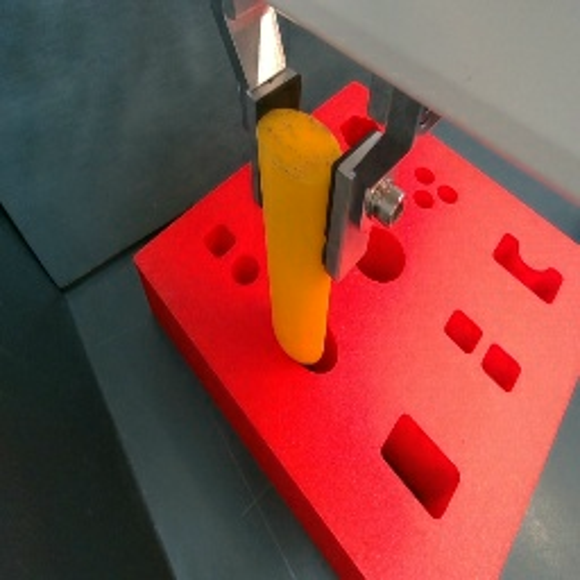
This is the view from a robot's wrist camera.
Can you tell how far the spot at [205, 451] is from the camera?
8.7 in

Quick one: depth of the spot at [118, 320]?
10.2 in

does the spot at [306, 354] sit further than 4 in away from the lens
Write 1 for yes and 0 for no.
1

